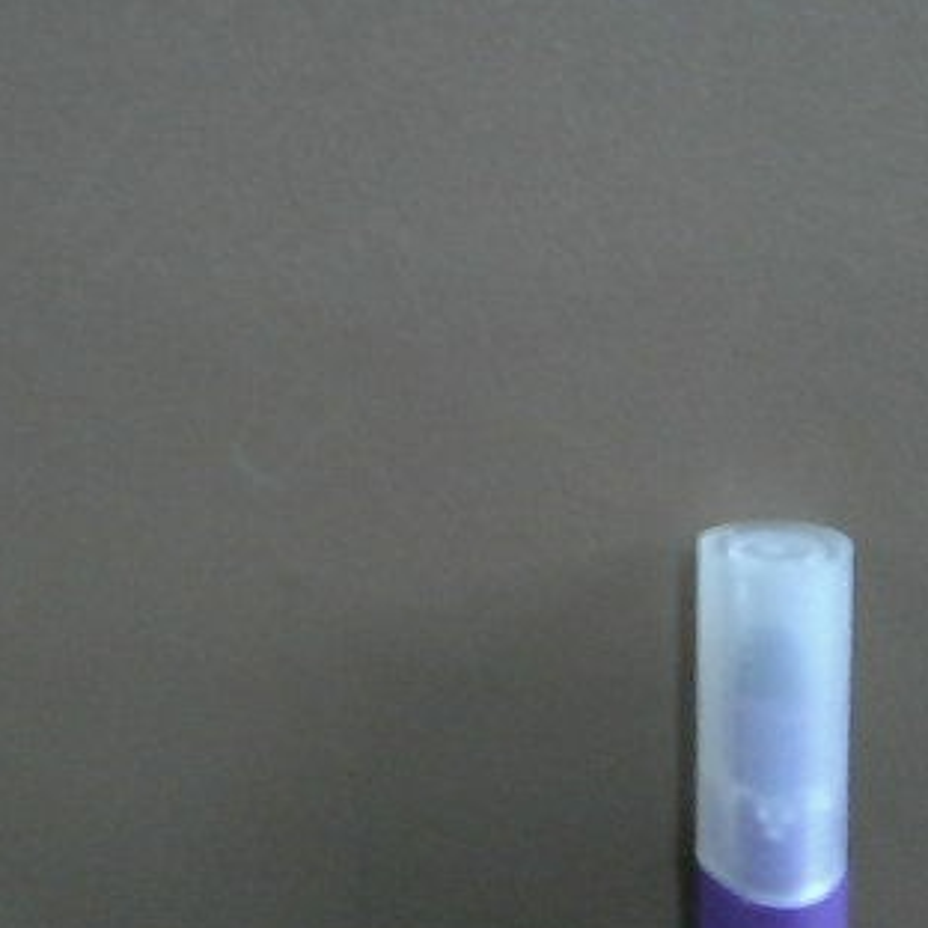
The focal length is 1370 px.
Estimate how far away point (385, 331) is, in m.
0.145
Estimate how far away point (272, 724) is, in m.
0.152
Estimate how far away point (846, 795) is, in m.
0.143
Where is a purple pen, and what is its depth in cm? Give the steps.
Position in the image: (774, 581)
Edges: (697, 768), (846, 768)
Size in the image = 846 − 697 = 149 px
True size ≈ 1.5 cm
Distance from the camera = focal length × true size / size in the image = 1370 × 1.5 / 149 = 13.8 cm
